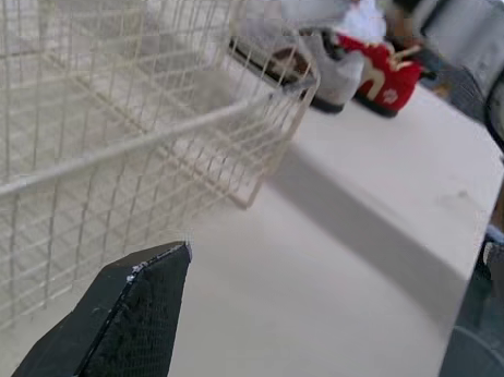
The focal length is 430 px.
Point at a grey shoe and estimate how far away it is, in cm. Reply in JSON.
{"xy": [344, 74], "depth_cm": 45.0}
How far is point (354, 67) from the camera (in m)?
0.45
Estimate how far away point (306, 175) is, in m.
0.37
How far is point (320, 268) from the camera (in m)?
0.30
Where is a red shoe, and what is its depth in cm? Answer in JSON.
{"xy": [390, 77], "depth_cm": 51.3}
